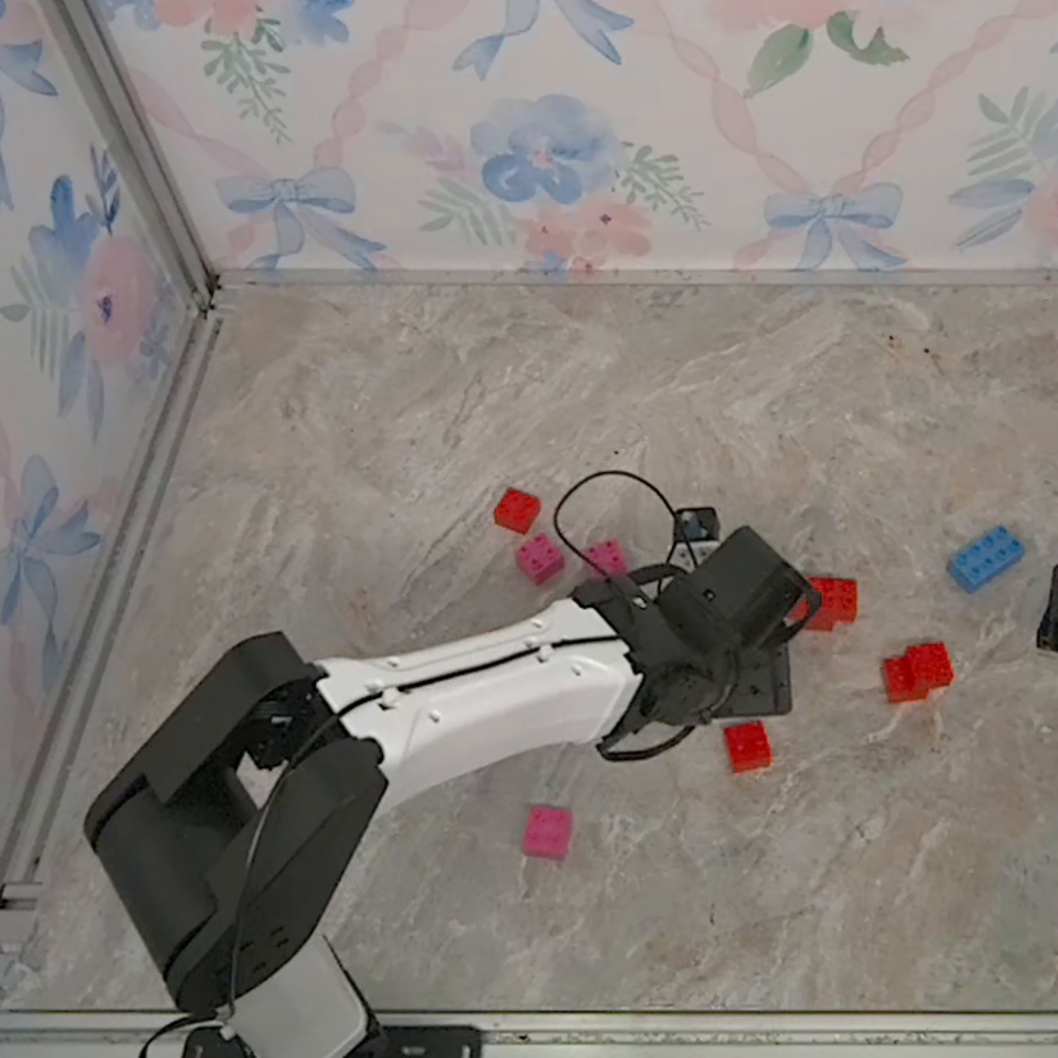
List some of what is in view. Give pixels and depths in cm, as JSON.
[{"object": "blue 2x4 lego brick", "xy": [985, 559], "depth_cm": 99.3}]
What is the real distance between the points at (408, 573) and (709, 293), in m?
0.440
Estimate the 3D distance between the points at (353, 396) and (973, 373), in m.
0.623
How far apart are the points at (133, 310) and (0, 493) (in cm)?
28.5
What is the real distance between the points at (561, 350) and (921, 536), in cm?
40.8
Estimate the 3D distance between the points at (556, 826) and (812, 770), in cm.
20.5
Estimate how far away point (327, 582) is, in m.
1.010
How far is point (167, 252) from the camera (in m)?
1.192
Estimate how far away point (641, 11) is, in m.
1.026
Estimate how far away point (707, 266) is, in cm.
126.0
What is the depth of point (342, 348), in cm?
117.4
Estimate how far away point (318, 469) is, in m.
1.074
